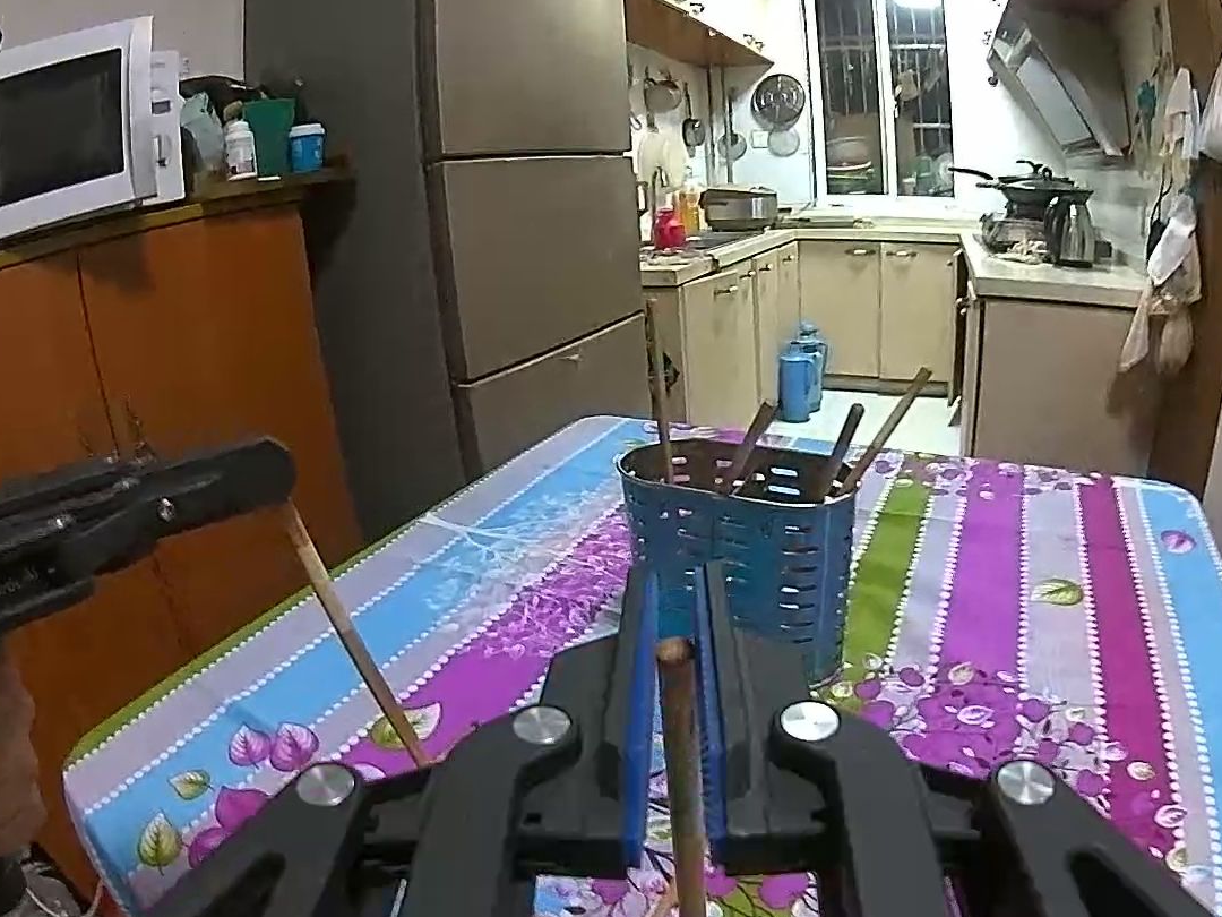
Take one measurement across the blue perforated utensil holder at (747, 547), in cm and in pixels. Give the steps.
Physical size ≈ 13.6 cm
Edge pixels: (636, 551), (849, 571)
Size in pixels = √((849 − 636)² + (571 − 551)²) = 214 px
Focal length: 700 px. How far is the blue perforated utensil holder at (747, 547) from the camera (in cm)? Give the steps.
Depth = focal length × physical size / size in pixels = 700 × 13.6 / 214 = 44.5 cm
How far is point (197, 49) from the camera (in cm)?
100.7
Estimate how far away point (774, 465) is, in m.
0.457
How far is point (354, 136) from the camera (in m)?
1.008
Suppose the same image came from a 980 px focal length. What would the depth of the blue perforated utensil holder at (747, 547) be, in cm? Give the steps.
Depth = focal length × physical size / size in pixels = 980 × 13.6 / 214 = 62.3 cm
